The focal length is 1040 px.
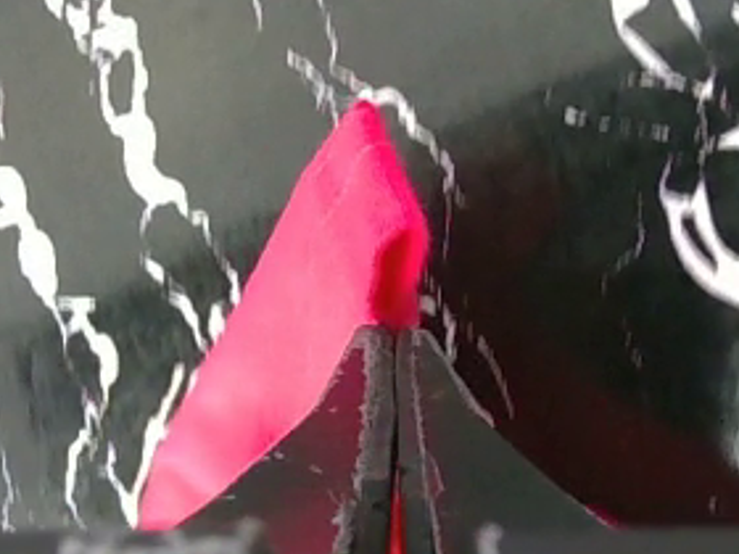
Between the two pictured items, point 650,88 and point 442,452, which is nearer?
point 442,452

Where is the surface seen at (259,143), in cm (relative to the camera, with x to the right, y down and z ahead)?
(-2.2, -2.7, 20.8)

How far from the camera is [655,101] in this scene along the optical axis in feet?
0.605

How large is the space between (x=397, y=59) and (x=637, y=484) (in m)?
0.092

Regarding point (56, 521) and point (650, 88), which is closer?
point (650, 88)

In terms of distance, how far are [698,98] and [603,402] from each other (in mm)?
58

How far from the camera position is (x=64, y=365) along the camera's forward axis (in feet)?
0.745

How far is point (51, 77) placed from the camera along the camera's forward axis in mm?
222

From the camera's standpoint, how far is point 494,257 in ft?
0.644

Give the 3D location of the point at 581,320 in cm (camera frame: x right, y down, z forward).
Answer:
(4.0, 0.8, 19.2)

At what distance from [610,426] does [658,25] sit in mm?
74

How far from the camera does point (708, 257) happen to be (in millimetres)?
184

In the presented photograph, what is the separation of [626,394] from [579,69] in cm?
6.1

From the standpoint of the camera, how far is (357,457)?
97 millimetres

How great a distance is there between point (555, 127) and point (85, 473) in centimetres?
12.5

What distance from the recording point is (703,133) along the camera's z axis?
18.2 centimetres

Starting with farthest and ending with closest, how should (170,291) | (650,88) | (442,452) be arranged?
(170,291), (650,88), (442,452)

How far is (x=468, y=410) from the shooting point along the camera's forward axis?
0.366ft

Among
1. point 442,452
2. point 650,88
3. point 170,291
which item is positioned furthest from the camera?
point 170,291

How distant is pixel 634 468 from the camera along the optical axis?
0.192m

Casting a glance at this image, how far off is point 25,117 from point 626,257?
131 mm

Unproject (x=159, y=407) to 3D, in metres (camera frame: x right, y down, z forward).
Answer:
(-0.044, 0.027, 0.221)
